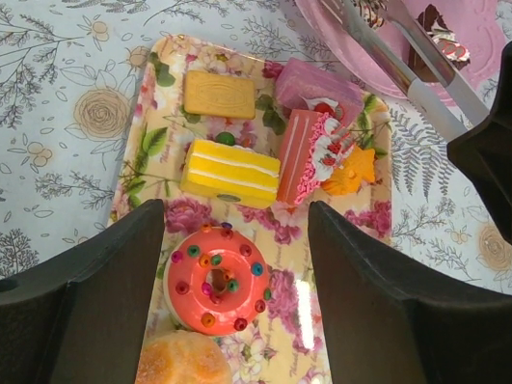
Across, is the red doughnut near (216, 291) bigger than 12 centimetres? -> nope
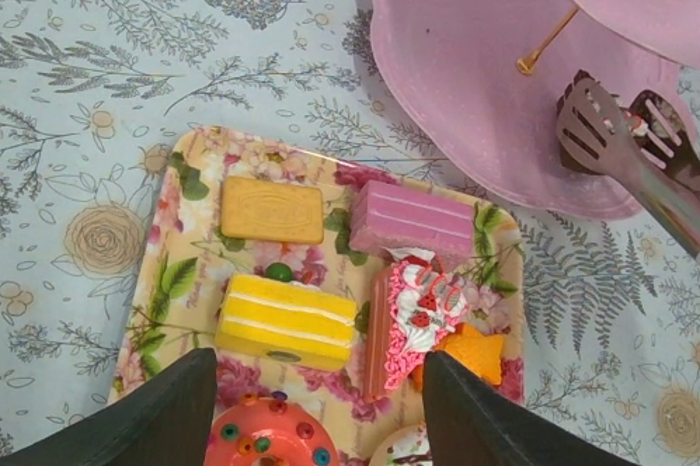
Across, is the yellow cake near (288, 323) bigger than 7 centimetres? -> nope
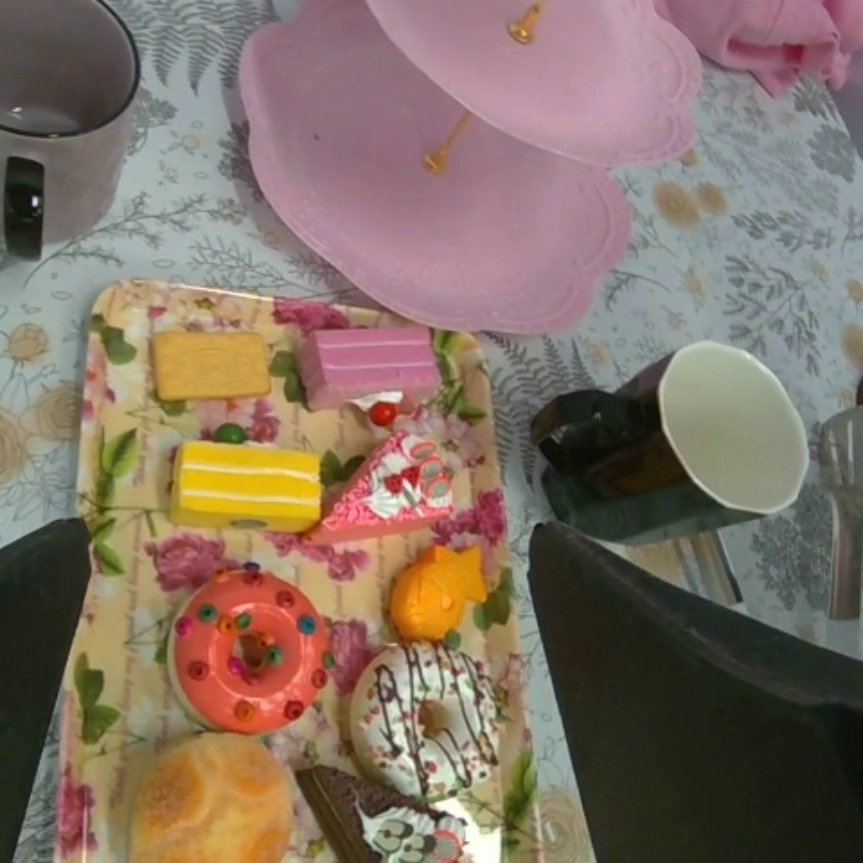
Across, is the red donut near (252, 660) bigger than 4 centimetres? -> yep
